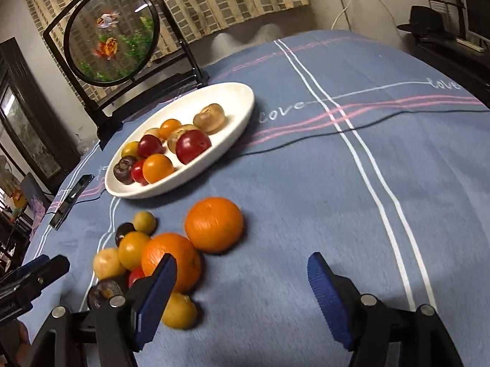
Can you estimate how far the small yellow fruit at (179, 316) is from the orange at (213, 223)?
Close to 6.9 centimetres.
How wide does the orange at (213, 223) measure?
Close to 4.2 centimetres.
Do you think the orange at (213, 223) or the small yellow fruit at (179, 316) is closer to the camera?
Closer: the small yellow fruit
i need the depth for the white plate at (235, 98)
Looks like 31.0 centimetres.
